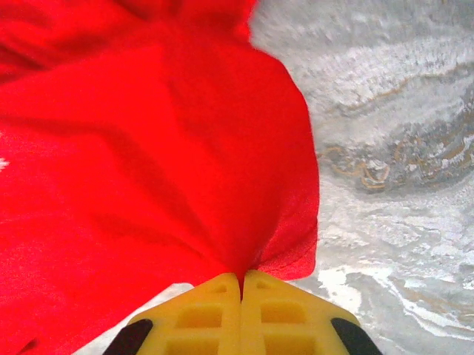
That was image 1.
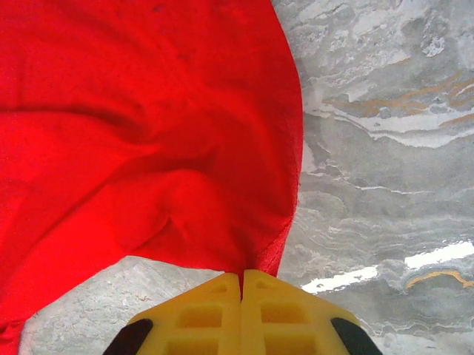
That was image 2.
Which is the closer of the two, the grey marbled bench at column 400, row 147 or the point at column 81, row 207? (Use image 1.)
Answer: The grey marbled bench at column 400, row 147
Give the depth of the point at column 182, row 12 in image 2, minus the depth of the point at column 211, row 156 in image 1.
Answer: -31mm
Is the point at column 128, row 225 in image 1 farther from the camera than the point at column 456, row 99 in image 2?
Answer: Yes
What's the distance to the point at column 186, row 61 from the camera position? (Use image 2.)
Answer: 184mm
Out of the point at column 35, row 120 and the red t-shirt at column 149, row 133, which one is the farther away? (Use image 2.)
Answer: The point at column 35, row 120
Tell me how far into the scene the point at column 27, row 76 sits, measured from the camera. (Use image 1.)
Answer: 223mm
